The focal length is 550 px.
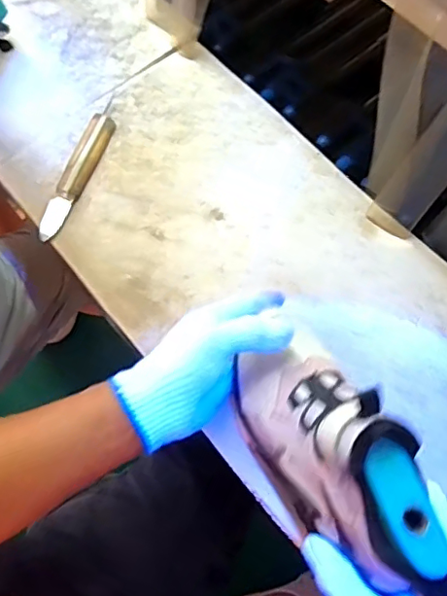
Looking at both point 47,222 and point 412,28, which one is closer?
point 412,28

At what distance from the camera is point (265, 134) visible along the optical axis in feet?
2.093

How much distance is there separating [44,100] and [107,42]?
0.115 metres

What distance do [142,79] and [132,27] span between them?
9.0cm

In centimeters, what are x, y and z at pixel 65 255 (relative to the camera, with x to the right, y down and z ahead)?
(-16.7, -4.4, 58.1)

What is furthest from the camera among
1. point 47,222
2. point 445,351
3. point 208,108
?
point 208,108

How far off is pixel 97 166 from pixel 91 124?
0.049m

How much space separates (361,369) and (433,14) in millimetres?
298

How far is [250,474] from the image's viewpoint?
0.486 m

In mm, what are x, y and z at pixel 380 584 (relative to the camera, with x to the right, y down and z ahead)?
(113, 208, 389)

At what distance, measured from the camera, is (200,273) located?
1.872ft

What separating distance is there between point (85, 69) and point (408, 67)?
40.4 centimetres

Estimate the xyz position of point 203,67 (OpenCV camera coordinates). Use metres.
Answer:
(-0.025, -0.279, 0.682)

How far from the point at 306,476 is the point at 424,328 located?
8.44 inches

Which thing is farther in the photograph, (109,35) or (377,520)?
(109,35)

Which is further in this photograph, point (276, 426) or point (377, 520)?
point (276, 426)

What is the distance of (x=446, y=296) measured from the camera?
0.550 metres

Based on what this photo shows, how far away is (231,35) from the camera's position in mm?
770

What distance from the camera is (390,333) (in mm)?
537

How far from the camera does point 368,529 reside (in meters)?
0.360

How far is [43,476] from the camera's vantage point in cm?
40.3

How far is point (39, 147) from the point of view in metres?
0.635

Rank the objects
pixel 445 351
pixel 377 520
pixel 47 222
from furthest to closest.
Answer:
pixel 47 222
pixel 445 351
pixel 377 520
